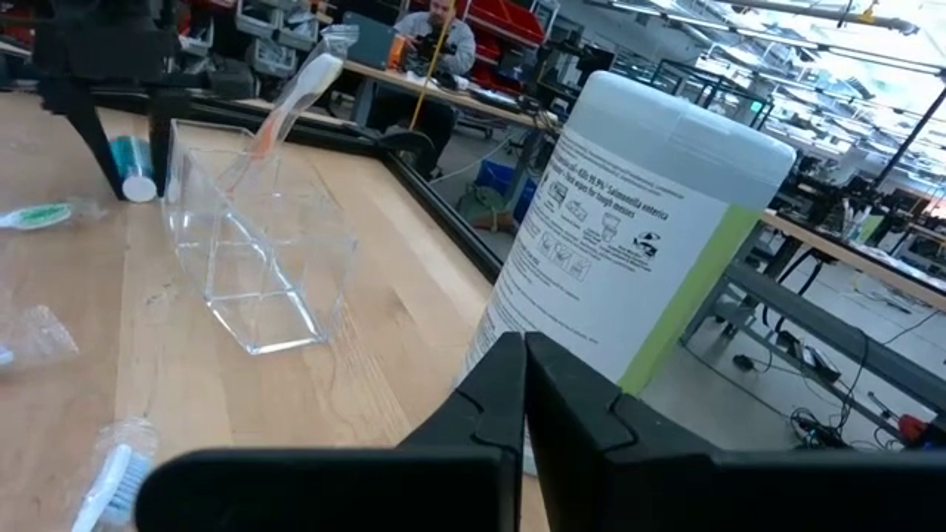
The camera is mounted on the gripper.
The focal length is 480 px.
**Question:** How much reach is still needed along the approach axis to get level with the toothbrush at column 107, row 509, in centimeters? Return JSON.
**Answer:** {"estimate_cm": 3.9}

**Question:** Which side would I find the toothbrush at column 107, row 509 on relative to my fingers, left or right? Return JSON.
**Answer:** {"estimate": "left"}

